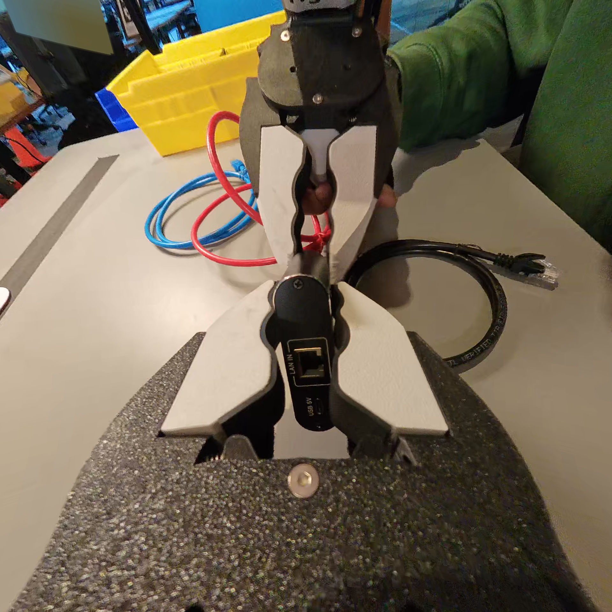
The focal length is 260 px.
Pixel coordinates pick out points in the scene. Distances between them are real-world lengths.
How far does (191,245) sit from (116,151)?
426mm

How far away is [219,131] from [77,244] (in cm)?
27.5

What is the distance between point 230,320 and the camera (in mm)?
99

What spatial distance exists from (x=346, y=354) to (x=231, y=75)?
0.455 m

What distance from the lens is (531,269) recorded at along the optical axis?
0.606ft

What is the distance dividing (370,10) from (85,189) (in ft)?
1.646

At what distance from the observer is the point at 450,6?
314.8 cm

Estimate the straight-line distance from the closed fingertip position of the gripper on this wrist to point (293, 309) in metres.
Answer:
0.046

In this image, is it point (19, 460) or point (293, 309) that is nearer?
point (293, 309)

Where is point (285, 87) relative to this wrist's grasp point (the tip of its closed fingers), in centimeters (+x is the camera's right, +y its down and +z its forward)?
(-1.1, -11.5, 0.4)

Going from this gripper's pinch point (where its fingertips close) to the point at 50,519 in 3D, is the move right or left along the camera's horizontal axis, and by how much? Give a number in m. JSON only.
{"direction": "left", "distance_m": 0.157}

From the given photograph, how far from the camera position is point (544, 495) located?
0.411 feet

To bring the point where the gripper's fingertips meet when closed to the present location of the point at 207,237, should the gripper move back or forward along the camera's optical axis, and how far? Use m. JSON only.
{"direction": "forward", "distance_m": 0.128}

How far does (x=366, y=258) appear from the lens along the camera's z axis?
228 mm

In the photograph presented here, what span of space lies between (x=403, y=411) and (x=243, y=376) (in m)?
0.045

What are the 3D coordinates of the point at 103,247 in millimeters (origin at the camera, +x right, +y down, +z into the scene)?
(-255, -74, 323)

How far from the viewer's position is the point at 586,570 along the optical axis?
0.361 ft

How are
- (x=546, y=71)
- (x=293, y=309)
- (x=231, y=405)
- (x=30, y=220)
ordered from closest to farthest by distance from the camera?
(x=231, y=405) → (x=293, y=309) → (x=546, y=71) → (x=30, y=220)

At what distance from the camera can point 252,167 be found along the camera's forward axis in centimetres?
15.2

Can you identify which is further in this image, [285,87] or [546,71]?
[546,71]

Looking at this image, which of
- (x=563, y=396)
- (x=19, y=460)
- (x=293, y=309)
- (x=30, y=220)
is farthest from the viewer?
(x=30, y=220)

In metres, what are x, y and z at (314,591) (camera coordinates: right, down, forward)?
(0.001, 0.042, 0.038)

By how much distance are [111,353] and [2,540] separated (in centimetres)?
12.3

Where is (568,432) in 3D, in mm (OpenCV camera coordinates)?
(140, 68, 138)

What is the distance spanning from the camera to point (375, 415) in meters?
0.065

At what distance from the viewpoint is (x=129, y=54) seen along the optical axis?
210.6cm
